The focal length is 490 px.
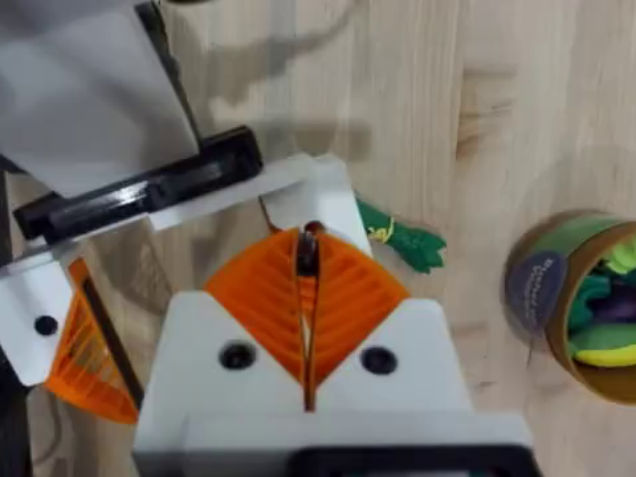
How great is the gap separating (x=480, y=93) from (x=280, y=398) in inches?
13.78

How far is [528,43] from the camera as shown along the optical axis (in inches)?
15.79

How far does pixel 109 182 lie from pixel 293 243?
75 millimetres

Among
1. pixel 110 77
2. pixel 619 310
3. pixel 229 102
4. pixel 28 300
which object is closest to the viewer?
pixel 110 77

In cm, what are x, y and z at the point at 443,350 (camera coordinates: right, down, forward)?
(3.6, 3.3, 14.4)

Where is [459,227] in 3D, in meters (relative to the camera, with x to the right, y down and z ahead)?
(0.121, -0.010, 0.426)

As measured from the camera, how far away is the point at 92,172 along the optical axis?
173mm

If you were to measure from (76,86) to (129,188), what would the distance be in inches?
2.52

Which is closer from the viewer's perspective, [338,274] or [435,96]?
[338,274]

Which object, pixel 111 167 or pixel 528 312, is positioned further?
pixel 528 312

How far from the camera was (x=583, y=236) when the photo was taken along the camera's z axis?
36.7 cm

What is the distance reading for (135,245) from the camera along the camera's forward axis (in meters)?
0.39

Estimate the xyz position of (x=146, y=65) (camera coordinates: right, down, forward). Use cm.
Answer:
(-5.1, -5.1, 14.0)

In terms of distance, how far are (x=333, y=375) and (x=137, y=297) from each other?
30.2 cm

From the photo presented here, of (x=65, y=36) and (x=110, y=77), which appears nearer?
(x=65, y=36)

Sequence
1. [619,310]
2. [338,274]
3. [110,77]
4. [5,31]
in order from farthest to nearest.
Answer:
[619,310] → [338,274] → [110,77] → [5,31]

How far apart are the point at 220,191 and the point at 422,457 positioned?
0.430 ft

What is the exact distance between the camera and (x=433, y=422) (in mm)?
112

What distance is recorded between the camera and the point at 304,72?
0.38 metres

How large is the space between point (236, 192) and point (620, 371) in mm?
367

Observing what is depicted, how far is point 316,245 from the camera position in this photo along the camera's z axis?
186 millimetres

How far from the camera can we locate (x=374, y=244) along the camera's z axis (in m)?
0.42

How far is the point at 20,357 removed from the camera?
0.21m
